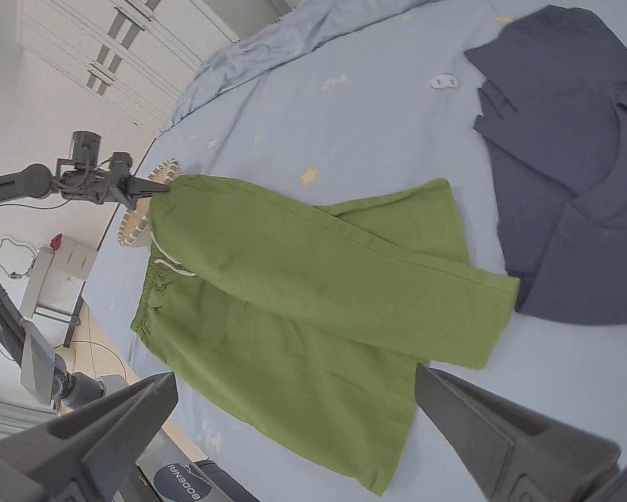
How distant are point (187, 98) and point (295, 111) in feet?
2.69

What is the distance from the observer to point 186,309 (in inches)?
15.40

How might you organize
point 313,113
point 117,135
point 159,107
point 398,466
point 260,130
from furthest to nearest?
point 117,135, point 159,107, point 260,130, point 313,113, point 398,466

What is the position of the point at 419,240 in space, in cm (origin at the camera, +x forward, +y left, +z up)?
(24.4, -10.3, 1.0)

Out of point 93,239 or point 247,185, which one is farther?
point 93,239

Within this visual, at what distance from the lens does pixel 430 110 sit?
1.008 feet

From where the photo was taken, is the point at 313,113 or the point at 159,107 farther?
the point at 159,107

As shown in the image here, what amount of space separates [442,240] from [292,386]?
205 mm

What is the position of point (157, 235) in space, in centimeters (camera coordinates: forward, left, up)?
(38.0, 25.6, 2.6)

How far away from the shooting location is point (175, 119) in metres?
1.09

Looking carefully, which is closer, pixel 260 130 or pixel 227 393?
pixel 227 393

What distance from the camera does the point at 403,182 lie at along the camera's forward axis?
11.42 inches

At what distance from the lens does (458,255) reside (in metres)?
0.22

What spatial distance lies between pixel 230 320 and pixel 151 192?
0.880 ft

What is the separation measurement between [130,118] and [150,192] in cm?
237.5

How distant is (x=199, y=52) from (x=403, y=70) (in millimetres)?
1461

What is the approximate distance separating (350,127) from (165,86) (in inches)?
73.72

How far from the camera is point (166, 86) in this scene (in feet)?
4.92

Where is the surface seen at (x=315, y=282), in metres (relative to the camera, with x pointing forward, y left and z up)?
(0.254, -0.002, -0.031)

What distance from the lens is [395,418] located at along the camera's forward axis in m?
0.19

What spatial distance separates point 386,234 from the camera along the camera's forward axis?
264mm

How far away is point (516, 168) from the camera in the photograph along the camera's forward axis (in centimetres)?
22.0

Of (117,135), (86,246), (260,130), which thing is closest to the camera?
(260,130)
